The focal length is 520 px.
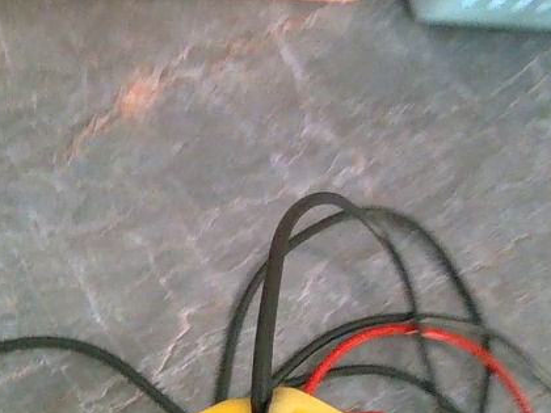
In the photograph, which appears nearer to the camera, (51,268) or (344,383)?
(51,268)

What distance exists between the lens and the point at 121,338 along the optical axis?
14.7cm

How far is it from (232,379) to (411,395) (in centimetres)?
6.7

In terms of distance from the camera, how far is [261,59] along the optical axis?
0.194m

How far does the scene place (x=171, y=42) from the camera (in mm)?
180

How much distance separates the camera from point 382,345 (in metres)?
0.181

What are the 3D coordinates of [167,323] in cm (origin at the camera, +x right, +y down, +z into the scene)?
(-3.3, 3.5, 15.3)

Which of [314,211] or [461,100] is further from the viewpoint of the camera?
[461,100]

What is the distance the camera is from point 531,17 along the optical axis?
0.796 feet

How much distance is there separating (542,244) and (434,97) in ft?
0.261

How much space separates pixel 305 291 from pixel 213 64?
86mm

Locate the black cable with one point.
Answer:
[270,282]

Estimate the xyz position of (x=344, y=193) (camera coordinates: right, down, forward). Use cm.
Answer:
(2.5, -0.5, 19.2)

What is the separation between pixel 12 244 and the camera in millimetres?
142

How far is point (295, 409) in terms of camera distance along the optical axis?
0.269 ft

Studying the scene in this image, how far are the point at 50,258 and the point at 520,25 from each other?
0.232 meters

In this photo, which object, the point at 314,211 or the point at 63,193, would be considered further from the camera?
the point at 314,211

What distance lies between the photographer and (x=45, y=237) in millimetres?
146
